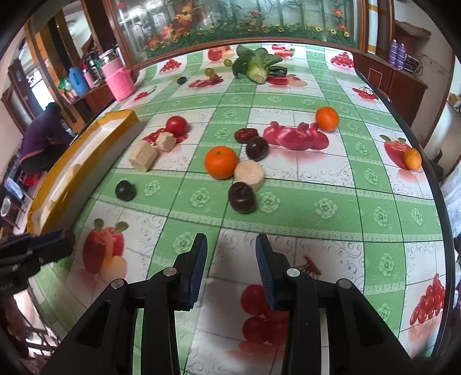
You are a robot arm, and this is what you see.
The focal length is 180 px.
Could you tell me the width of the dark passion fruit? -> Somewhere near 24 mm.
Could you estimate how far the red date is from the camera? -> Estimated at 205 mm.
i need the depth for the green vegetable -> About 295 mm from the camera.
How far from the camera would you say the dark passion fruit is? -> The depth is 149 mm.
